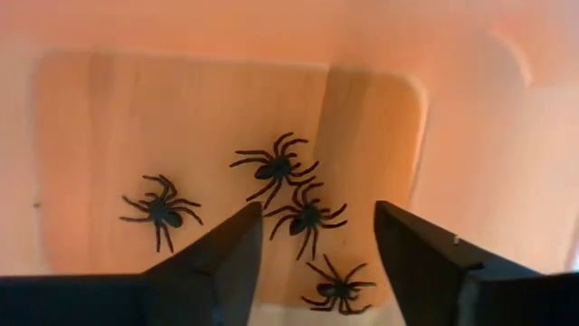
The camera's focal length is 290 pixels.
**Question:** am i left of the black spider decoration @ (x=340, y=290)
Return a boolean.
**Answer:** true

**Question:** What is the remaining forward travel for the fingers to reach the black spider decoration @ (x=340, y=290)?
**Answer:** about 1.1cm

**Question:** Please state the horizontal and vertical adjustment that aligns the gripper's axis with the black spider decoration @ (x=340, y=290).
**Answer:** 1.1cm to the right, 4.8cm down

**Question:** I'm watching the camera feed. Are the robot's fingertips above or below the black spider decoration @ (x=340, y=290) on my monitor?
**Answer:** above

